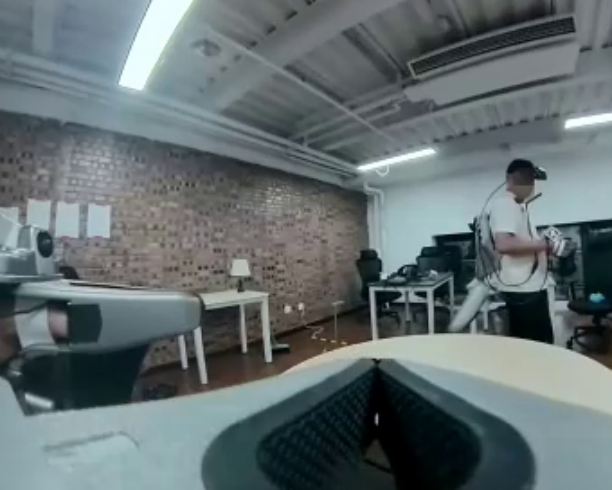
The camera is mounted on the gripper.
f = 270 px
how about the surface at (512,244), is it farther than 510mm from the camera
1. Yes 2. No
1
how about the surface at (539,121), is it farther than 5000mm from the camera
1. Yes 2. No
2
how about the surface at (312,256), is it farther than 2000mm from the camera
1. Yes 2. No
1
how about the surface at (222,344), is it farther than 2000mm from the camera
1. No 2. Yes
2
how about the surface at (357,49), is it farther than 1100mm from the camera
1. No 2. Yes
2
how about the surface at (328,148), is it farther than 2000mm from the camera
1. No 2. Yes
2
